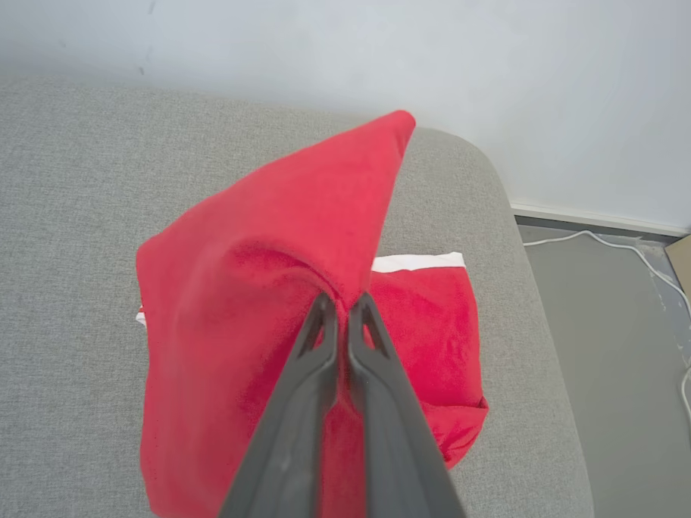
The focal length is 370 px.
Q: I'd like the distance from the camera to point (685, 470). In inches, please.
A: 29.4 in
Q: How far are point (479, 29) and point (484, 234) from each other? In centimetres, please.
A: 27.0 cm
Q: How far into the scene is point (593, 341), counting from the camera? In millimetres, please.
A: 828 mm
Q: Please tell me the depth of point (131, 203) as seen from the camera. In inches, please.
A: 11.9 in
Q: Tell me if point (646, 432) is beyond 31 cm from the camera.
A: yes
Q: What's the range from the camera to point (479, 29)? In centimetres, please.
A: 46.2 cm
